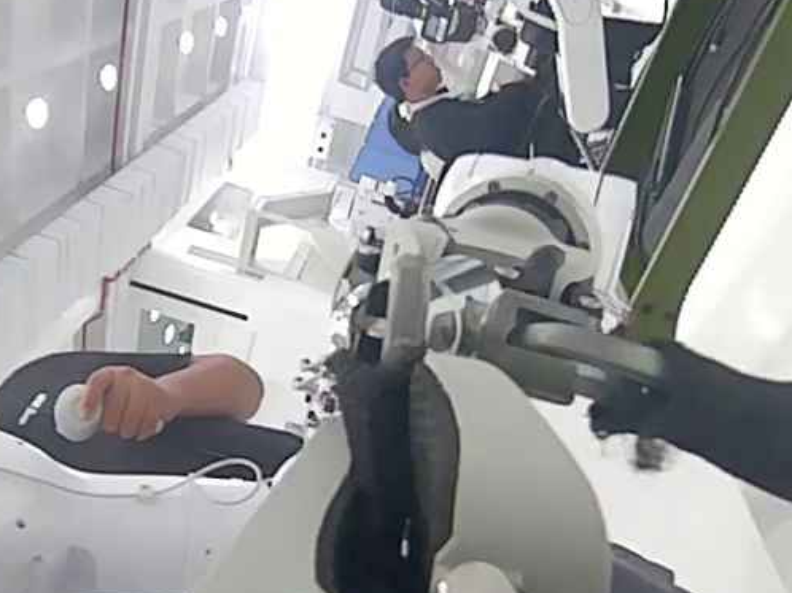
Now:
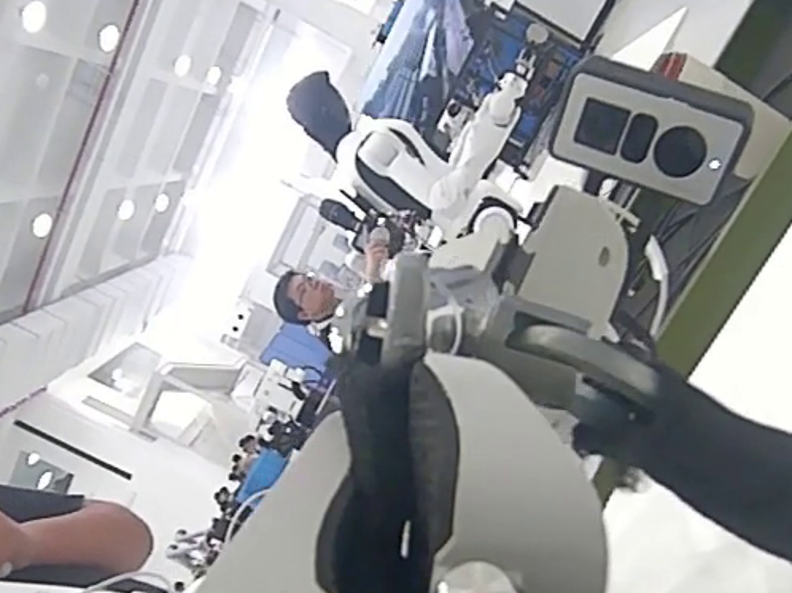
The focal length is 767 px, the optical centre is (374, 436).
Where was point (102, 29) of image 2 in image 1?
out of view
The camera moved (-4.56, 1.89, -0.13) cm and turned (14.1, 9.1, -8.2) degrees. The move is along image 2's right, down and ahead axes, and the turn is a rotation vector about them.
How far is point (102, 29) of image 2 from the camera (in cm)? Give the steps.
Same point in image 1: out of view, so can't triangulate
Estimated depth: about 574.1 cm
